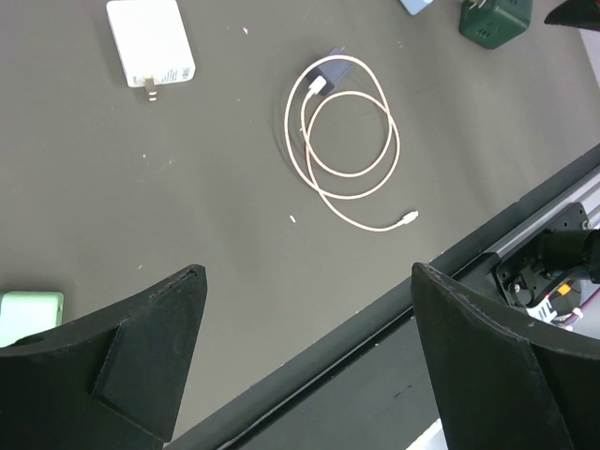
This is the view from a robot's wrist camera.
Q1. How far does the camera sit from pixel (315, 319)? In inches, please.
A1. Looks like 14in.

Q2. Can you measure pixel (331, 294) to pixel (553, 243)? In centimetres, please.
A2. About 30cm, straight-line.

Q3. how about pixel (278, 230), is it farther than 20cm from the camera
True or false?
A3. True.

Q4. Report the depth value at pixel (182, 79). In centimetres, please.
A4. 32cm or so.

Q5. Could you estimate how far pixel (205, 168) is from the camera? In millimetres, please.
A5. Pixel (205, 168) sits about 328mm away.

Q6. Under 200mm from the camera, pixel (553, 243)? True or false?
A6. False.

